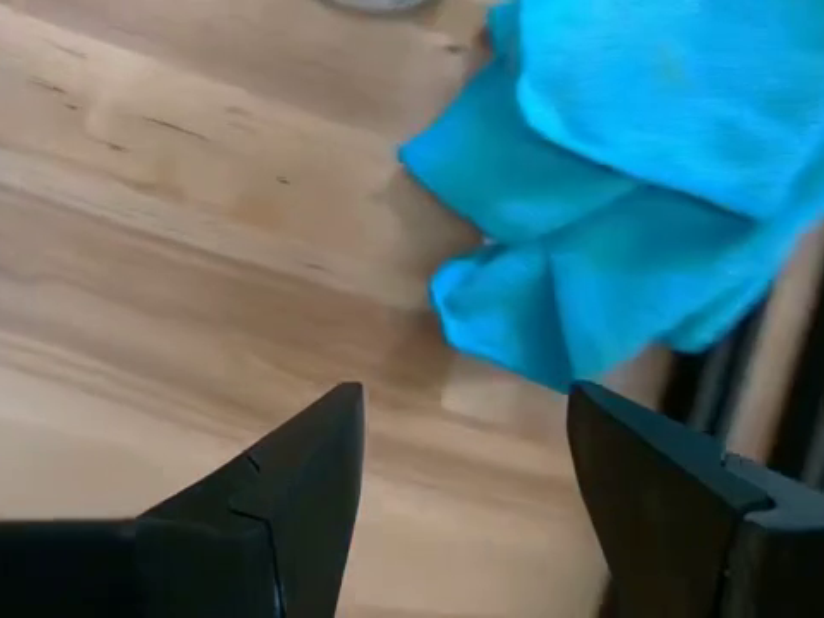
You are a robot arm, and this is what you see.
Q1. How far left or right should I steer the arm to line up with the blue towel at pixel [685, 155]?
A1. 73 mm right

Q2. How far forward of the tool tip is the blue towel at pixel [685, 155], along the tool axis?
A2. 87 mm

